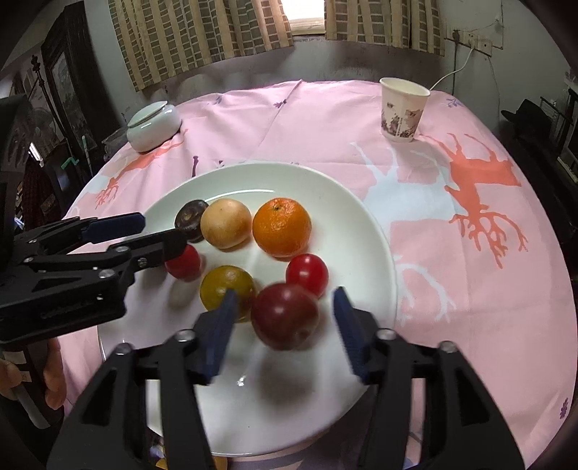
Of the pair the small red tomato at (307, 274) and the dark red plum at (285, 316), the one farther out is the small red tomato.
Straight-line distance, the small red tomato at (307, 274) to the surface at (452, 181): 20.7 centimeters.
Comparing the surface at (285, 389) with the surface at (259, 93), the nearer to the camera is the surface at (285, 389).
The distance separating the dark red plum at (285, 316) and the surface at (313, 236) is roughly 8.8 centimeters.
